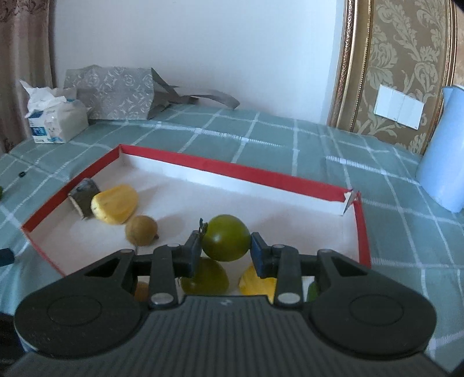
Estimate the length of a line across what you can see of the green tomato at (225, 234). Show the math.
True size ~ 3.0 cm
Endpoints: (224, 214), (227, 261)
Size in pixels = sqrt((227 - 224)**2 + (261 - 214)**2) = 47 px
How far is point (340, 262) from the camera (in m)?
0.074
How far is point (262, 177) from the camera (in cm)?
24.5
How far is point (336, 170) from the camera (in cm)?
31.9
